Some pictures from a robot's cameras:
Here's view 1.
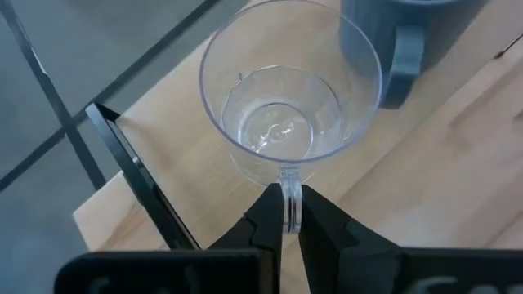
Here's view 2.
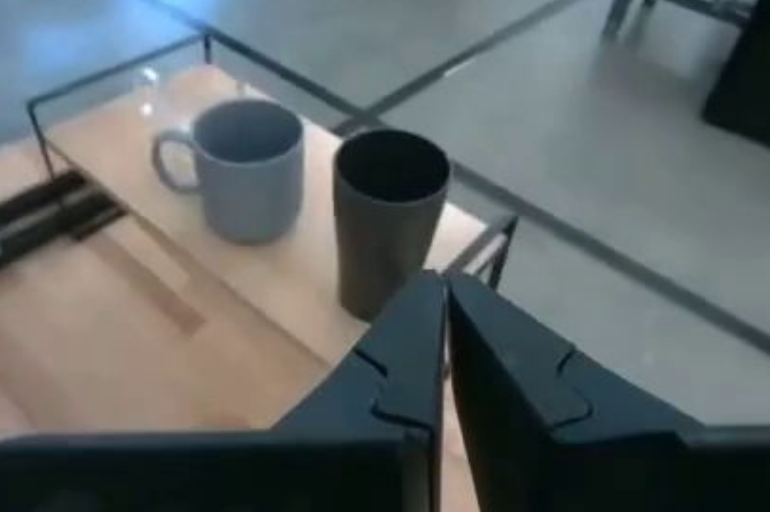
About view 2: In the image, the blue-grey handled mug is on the left.
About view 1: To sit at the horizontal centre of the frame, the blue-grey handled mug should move left.
